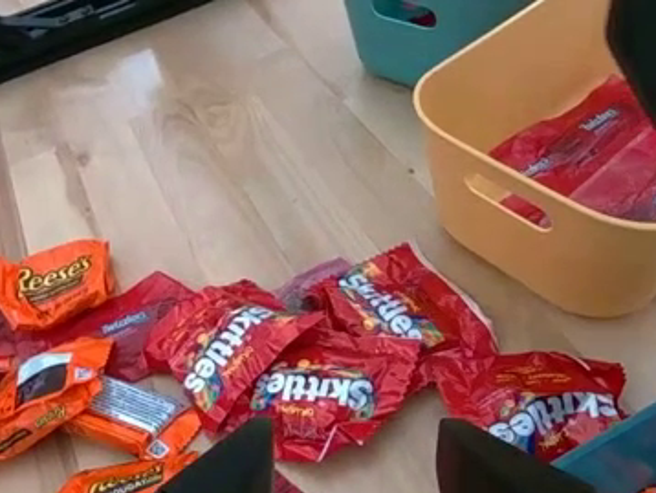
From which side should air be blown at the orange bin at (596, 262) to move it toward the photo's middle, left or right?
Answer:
right
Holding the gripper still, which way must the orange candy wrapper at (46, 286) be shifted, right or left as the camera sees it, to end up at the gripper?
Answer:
right
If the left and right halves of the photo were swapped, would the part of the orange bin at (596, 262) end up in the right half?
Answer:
no
